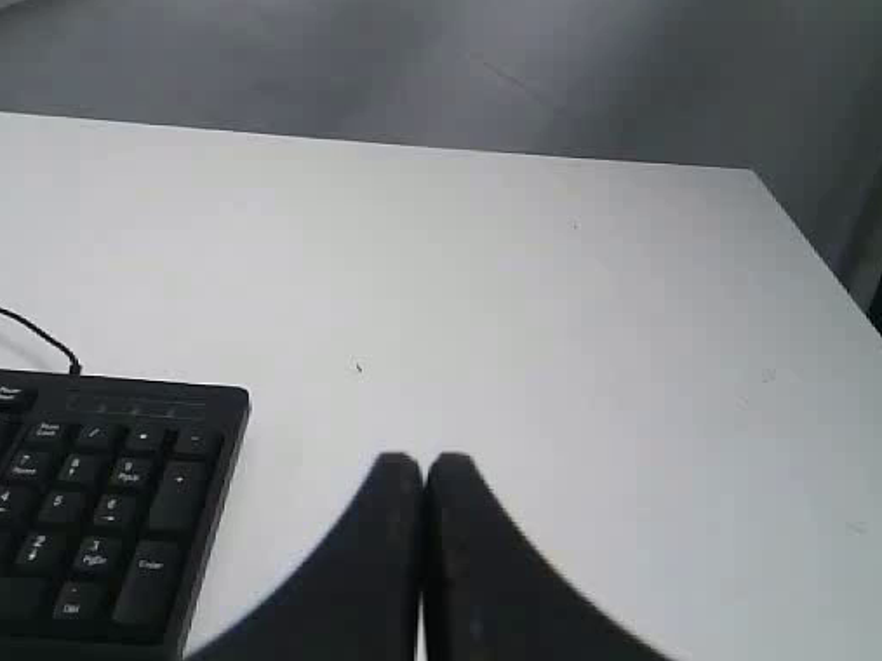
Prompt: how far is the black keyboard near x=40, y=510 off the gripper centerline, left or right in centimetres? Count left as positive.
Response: 14

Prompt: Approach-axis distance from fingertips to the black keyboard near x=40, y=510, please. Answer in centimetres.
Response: 18

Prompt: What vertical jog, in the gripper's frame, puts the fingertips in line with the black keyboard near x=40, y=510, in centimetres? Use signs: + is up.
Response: -10

